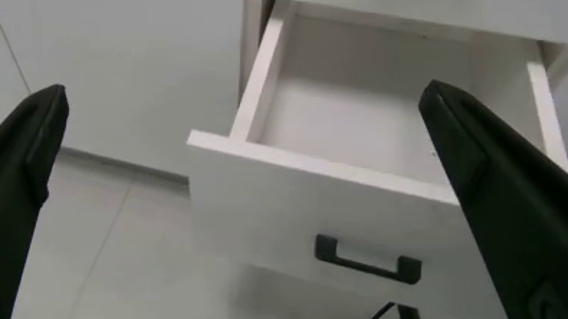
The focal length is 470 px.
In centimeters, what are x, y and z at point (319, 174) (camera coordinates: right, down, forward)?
(3.0, 1.3, 41.9)

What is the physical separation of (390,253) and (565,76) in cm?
30.0

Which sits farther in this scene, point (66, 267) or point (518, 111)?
point (66, 267)

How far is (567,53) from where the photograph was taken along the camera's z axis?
1.849ft

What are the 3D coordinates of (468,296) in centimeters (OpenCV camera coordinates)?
(18.8, 14.2, 53.2)

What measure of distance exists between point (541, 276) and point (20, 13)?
2.403ft

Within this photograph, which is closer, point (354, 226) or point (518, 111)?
point (354, 226)

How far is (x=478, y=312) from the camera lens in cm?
55.4

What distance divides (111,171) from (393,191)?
2.371 ft

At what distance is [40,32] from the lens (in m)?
0.656

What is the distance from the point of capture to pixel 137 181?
968 millimetres

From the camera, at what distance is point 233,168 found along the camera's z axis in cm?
43.5

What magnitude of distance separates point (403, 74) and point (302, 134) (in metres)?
0.204

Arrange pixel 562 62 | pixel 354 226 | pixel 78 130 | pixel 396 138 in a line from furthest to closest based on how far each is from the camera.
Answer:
pixel 78 130 → pixel 396 138 → pixel 562 62 → pixel 354 226

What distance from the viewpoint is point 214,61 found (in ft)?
2.126

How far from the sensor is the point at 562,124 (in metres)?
0.639

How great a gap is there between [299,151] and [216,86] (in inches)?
6.31

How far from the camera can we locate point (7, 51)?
2.299ft

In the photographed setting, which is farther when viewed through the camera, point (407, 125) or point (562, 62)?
point (407, 125)

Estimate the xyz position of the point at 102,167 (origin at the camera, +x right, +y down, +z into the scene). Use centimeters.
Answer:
(-39.1, 1.8, 98.0)

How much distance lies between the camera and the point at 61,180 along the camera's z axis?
0.953 m

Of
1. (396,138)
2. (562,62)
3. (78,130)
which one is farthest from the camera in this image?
(78,130)

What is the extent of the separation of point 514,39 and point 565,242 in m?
0.618
